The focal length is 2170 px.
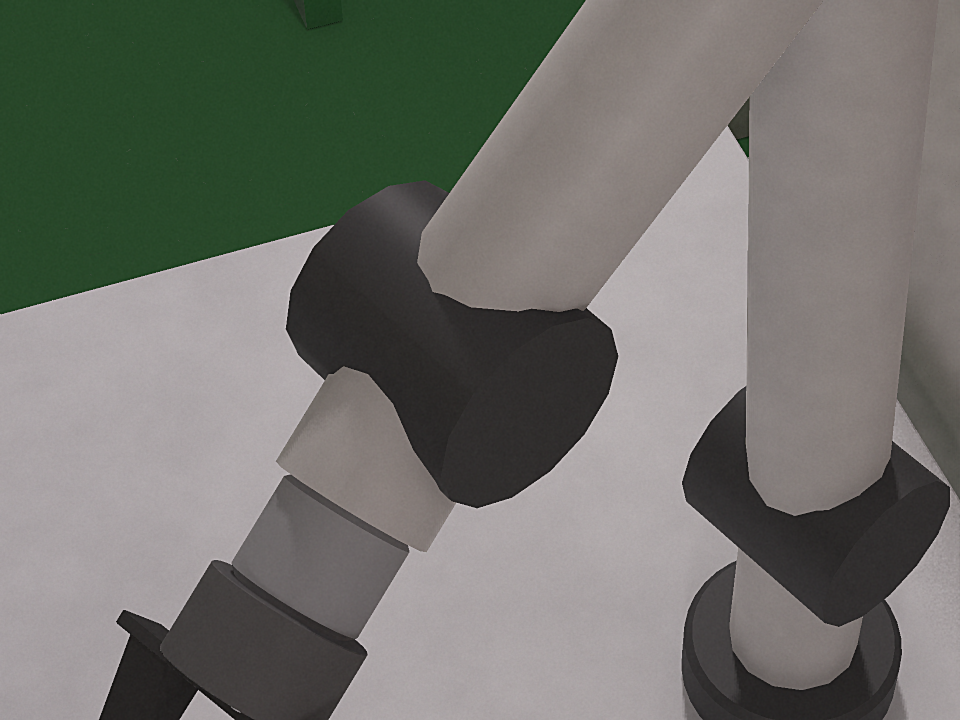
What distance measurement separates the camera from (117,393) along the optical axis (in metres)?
1.245

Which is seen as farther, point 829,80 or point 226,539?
point 226,539

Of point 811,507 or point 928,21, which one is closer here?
point 928,21

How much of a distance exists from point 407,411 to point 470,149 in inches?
72.68

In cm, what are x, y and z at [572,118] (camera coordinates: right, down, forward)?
(3.0, -8.0, 71.4)

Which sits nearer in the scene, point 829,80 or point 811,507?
point 829,80

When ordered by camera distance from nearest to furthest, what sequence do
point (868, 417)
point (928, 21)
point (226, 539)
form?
point (928, 21), point (868, 417), point (226, 539)

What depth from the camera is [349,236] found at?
0.775m

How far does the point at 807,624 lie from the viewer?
1.023m

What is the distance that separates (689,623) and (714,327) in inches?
9.09

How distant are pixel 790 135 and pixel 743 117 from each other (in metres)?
1.804

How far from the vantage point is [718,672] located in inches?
42.30

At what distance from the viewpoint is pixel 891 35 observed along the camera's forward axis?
2.370 ft

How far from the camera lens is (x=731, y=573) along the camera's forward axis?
1.112 m

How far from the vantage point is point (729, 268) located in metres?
1.296

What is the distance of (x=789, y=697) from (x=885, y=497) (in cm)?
16.2

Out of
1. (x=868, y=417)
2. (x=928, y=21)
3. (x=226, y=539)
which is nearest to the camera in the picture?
(x=928, y=21)

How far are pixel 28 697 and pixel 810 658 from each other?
0.399m

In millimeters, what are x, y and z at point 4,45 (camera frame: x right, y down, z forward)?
(-597, -395, 2720)

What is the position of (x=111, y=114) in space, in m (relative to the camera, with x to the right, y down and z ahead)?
(-0.448, -0.298, 2.634)

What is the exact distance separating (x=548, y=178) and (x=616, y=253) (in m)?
0.040

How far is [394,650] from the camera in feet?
3.703

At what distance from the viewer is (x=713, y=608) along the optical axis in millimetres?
1099
